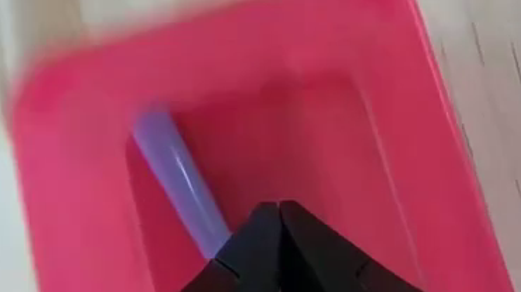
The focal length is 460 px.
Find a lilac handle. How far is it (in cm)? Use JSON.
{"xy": [157, 138], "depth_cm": 19.2}
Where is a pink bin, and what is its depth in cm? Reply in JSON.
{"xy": [291, 75], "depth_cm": 19.0}
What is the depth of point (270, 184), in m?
0.19
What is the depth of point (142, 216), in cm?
19.4
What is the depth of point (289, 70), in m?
0.19
